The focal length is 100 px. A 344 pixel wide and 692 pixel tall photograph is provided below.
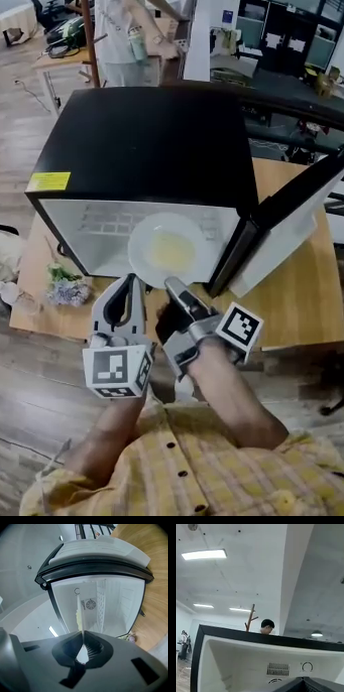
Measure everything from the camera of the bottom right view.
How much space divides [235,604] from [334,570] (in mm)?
4755

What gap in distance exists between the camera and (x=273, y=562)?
9.636 ft

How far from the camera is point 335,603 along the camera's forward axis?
10.931 ft

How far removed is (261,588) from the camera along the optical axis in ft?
13.943

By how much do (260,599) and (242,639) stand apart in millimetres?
4791

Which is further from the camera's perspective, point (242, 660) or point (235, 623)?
point (235, 623)

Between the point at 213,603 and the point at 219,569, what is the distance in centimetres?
271.9

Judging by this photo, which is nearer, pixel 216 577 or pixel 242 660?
pixel 242 660

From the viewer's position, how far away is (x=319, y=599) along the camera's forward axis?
11.492ft

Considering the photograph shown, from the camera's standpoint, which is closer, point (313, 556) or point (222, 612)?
point (313, 556)

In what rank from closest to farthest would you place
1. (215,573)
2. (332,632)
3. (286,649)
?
(286,649) < (215,573) < (332,632)

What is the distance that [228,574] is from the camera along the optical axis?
3.881 m

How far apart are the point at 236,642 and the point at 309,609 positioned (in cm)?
465.3

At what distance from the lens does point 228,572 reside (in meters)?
3.776

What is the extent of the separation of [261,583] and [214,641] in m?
3.868

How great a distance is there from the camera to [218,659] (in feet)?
0.861

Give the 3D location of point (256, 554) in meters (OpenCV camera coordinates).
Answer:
(-0.173, -1.449, 2.864)

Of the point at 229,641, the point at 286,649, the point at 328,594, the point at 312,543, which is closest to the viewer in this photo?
the point at 286,649

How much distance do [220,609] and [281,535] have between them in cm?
494.9

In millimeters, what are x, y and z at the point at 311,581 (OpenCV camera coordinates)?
(1496, -879, 2904)

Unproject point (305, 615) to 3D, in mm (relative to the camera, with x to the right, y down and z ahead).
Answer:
(2223, 332, 4839)

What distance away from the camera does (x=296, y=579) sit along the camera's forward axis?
1.314 m

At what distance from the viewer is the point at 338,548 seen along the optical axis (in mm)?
1788
